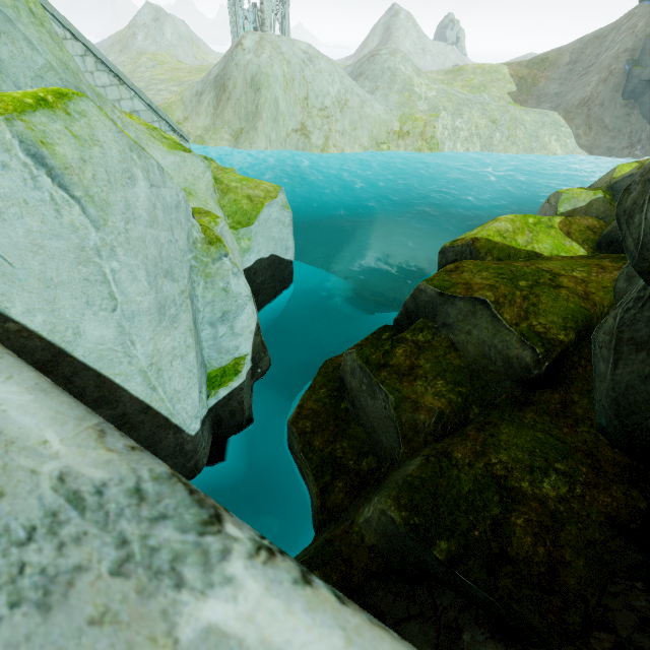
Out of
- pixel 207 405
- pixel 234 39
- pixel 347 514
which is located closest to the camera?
pixel 347 514

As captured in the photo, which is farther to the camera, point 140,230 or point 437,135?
point 437,135

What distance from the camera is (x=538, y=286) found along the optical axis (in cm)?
738

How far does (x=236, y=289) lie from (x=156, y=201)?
252cm

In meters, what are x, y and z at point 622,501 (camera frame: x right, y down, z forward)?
(4.37, 2.59, 4.78)

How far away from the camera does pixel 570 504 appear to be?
4.88m

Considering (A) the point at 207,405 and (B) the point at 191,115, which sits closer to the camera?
(A) the point at 207,405

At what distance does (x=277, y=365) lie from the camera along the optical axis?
48.5 ft

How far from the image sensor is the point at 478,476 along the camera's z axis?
5398 mm

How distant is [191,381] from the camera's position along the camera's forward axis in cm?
637

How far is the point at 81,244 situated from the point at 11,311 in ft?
3.76

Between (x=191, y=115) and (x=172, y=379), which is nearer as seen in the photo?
(x=172, y=379)

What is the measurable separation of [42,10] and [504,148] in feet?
142

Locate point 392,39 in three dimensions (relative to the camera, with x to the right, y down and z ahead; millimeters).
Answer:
(14482, -61303, 69688)

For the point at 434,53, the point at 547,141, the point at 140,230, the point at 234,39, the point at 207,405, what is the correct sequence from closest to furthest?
the point at 140,230 < the point at 207,405 < the point at 547,141 < the point at 234,39 < the point at 434,53

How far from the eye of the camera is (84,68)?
9711 mm

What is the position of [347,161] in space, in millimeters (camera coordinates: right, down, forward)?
(2340, -16693, 33281)

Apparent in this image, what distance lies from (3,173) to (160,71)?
66.4 m

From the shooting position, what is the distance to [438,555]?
15.5 feet

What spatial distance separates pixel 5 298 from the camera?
387 cm

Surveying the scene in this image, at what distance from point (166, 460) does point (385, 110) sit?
40.0 meters

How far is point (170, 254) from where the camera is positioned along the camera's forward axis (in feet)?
18.5

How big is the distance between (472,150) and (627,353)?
40164 mm
